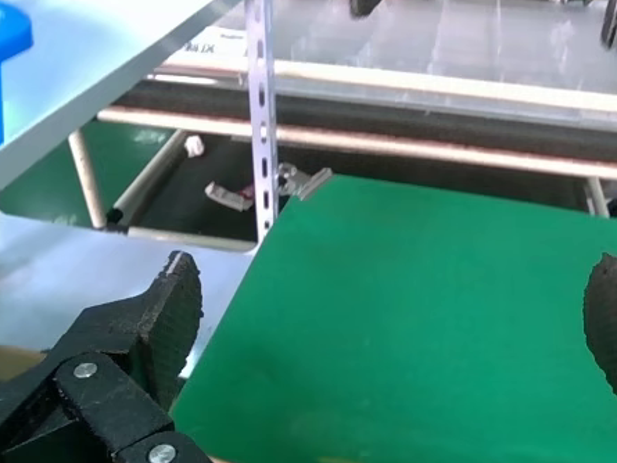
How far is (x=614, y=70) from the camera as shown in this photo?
1.066 metres

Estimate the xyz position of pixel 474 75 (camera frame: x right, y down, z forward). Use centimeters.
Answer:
(29.9, -27.9, 105.9)

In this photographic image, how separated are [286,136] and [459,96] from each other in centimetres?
30.9

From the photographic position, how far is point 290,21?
1262 millimetres

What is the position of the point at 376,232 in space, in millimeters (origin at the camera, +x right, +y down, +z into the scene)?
(81, 1, 700)

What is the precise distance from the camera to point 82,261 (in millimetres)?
867

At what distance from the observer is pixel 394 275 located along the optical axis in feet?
2.107

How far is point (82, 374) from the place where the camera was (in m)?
0.109

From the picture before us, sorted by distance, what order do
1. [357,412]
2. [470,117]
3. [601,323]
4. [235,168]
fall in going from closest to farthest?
[601,323]
[357,412]
[470,117]
[235,168]

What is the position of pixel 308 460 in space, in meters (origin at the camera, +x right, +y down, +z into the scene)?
(0.001, 0.175, 0.458)

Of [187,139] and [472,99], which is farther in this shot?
[187,139]

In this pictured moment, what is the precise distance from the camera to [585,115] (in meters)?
0.970

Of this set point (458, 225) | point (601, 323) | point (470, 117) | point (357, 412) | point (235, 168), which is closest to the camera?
point (601, 323)

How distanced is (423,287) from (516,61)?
0.679 m

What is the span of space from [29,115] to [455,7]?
120.4cm

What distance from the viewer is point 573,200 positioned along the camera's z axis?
1.356 meters

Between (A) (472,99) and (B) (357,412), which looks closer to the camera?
(B) (357,412)

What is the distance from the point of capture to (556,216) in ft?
2.398

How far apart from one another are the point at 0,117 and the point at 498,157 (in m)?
0.835

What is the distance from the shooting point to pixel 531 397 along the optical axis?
511 millimetres

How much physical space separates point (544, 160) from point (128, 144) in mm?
1683

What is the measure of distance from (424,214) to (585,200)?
0.824m

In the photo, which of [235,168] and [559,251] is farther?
[235,168]
